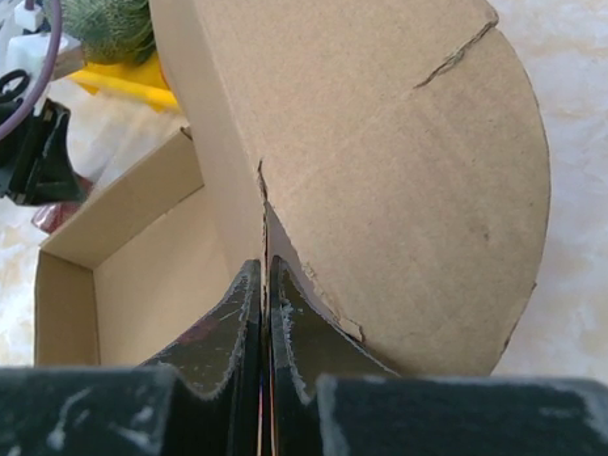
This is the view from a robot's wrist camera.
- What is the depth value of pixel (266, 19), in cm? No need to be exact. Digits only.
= 15
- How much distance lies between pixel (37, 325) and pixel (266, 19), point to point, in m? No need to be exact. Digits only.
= 0.36
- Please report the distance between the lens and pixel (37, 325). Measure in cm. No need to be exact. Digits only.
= 41
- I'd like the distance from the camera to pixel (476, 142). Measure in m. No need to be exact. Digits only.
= 0.12
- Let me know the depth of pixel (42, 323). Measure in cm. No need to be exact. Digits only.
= 41
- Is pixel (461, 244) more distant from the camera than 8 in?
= No.
